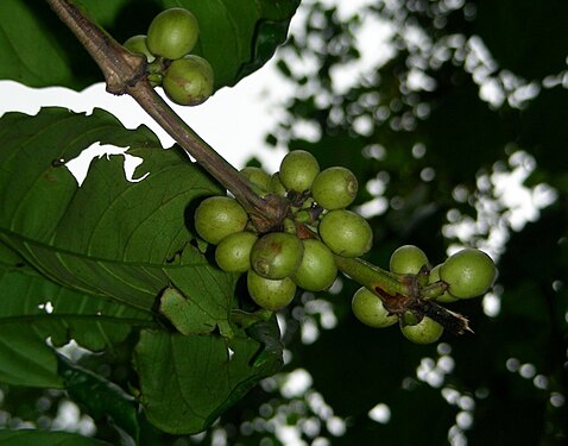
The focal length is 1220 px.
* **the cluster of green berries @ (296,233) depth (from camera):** 31.8 cm
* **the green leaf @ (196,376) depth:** 40.0 cm
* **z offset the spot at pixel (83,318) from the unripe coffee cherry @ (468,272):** 13.7 cm
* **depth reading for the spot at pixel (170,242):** 37.2 cm
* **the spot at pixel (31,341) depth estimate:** 44.6 cm
